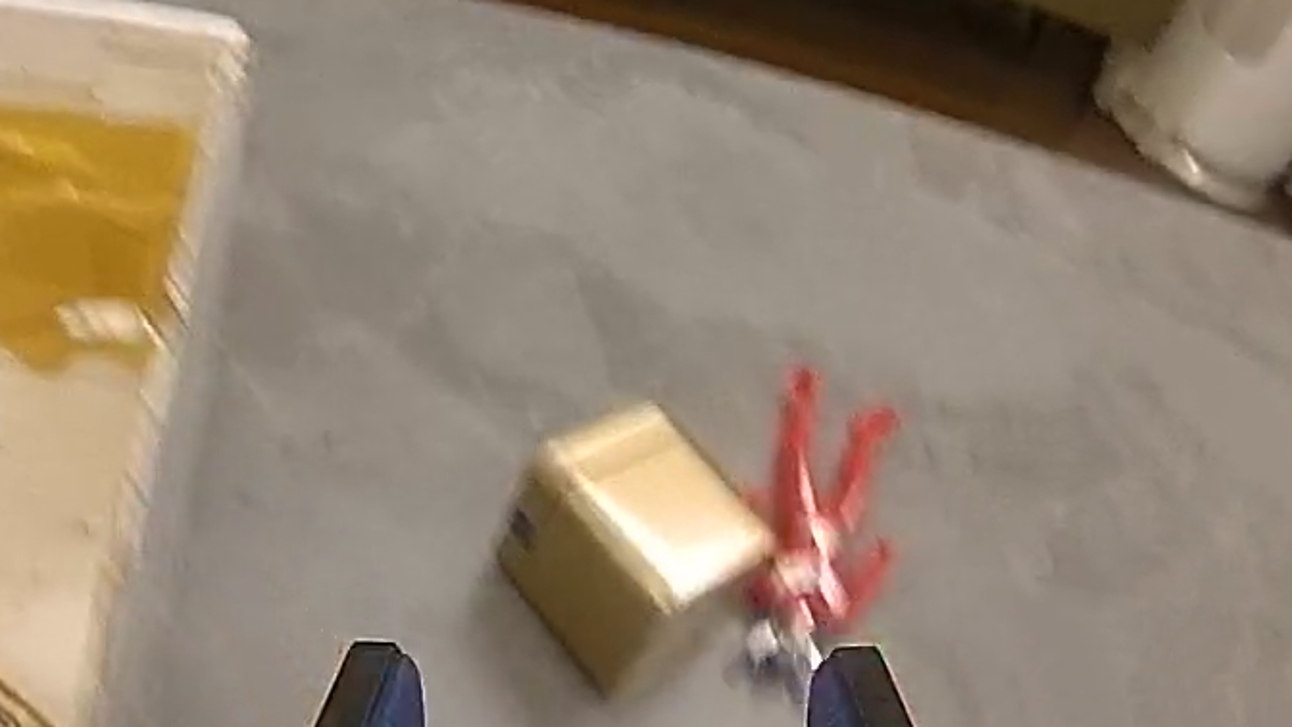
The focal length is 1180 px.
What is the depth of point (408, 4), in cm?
51.0
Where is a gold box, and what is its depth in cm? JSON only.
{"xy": [627, 527], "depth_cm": 28.3}
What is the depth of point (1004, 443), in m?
0.431
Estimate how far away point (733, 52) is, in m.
1.543
